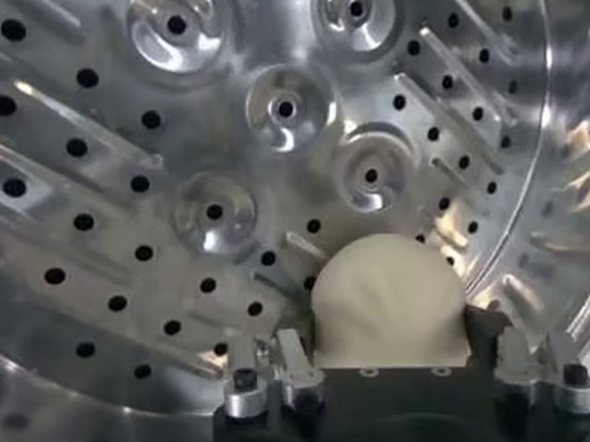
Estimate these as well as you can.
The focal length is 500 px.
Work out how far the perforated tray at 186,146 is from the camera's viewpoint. It's roughly 8.1 inches from the lens.
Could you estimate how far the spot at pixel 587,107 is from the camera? 8.8 inches or so.
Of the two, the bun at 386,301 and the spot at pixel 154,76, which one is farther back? It would be the bun at 386,301.
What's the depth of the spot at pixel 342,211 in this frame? It's roughly 9.2 inches from the lens.
